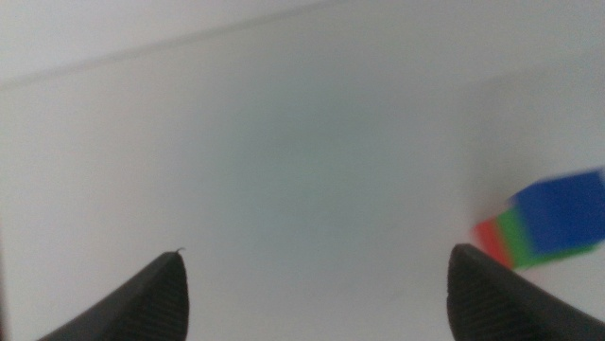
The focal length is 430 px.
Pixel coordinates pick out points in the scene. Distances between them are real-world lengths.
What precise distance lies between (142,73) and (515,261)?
1.479 feet

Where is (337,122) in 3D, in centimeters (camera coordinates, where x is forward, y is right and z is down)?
(49.0, 4.0, -5.5)

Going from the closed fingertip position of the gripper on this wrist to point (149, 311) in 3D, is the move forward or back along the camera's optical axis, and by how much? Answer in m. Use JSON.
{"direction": "back", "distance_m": 0.024}

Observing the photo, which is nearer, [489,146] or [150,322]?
[150,322]

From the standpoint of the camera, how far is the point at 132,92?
51.4 centimetres

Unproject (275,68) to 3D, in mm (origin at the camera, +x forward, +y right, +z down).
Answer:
(515, -32, -122)

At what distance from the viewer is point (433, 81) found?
50.0 centimetres

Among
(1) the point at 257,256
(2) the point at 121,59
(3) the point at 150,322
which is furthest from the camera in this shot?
(2) the point at 121,59

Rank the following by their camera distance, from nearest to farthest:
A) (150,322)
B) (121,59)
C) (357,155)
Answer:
(150,322) → (357,155) → (121,59)

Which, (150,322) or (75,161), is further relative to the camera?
(75,161)

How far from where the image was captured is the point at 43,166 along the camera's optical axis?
0.49 meters

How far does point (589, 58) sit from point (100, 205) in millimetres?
583

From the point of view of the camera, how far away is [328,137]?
484 millimetres

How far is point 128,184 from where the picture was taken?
1.569ft

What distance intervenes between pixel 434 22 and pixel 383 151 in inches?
7.12

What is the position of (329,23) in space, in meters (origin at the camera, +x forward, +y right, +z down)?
(0.531, 0.034, -0.182)

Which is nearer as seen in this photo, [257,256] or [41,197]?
[257,256]

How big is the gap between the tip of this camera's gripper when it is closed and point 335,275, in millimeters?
329

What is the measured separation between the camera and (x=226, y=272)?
444 millimetres

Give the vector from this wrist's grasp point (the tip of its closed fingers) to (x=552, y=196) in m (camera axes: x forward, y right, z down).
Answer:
(0.179, 0.170, -0.013)

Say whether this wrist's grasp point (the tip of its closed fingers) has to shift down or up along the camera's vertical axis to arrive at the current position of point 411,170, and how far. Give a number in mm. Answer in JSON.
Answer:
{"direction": "up", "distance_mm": 31}

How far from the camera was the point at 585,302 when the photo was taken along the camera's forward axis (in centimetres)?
41.9

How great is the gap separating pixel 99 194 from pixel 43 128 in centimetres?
11.3

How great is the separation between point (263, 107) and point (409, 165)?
7.06 inches

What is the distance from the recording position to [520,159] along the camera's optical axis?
46.7cm

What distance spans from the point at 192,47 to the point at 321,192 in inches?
9.57

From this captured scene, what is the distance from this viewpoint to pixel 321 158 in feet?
1.56
